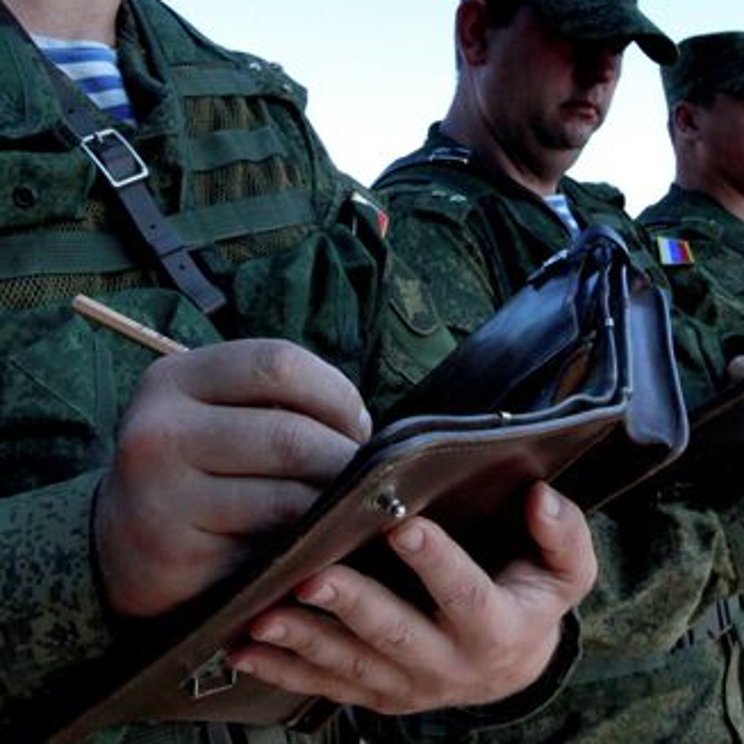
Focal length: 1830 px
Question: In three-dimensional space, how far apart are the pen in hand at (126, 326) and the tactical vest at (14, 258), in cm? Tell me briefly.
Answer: Just about 20.2 cm.

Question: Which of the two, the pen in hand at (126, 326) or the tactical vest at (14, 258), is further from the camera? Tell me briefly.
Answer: That's the tactical vest.

